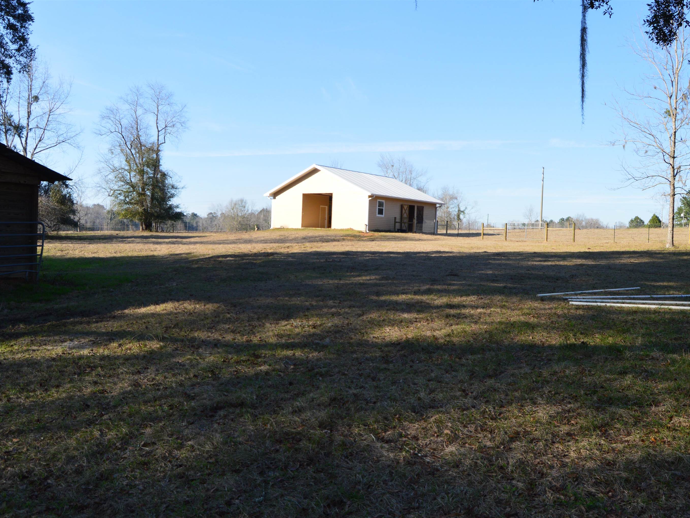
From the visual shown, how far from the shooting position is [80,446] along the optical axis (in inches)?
139

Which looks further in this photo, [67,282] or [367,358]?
[67,282]

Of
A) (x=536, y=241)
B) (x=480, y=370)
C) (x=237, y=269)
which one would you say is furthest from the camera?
(x=536, y=241)

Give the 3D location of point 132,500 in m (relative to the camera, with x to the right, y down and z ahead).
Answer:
(-1.28, 1.45, 2.92)

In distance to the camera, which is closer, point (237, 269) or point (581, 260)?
point (237, 269)

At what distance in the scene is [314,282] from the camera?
10.3m

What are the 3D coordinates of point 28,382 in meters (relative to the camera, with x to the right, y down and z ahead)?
(-3.12, 1.22, 4.78)

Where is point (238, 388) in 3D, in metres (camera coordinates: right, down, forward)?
(-1.02, 1.24, 4.67)

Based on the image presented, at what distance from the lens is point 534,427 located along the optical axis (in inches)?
150

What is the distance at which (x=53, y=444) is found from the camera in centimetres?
356

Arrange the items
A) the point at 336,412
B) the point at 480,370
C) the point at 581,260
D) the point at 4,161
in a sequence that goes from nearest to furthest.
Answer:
the point at 336,412
the point at 480,370
the point at 4,161
the point at 581,260

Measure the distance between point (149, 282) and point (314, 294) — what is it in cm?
429

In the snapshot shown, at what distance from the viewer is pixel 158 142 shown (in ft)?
130

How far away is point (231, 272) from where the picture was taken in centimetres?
1184

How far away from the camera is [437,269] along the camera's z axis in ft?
40.4

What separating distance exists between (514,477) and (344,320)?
4.17 metres

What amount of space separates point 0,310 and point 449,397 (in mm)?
7681

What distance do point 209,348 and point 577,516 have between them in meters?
4.37

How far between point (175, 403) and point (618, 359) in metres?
4.49

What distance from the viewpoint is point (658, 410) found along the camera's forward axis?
4005 mm

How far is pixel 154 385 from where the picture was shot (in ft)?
15.5

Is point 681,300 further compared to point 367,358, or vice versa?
point 681,300

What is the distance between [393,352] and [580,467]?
107 inches
